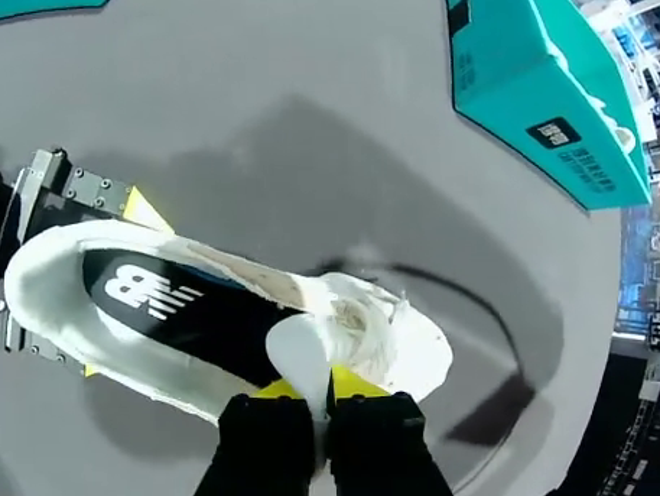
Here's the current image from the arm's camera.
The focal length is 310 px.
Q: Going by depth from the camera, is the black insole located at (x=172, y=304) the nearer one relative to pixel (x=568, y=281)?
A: Yes.
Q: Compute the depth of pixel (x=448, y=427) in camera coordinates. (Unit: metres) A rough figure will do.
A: Its depth is about 0.28 metres.
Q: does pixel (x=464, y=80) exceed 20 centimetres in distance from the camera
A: Yes.
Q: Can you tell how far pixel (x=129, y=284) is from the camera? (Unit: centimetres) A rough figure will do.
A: 15 centimetres or so.
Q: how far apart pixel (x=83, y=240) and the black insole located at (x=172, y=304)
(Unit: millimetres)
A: About 70 millimetres apart.
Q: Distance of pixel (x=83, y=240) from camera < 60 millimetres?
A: No.
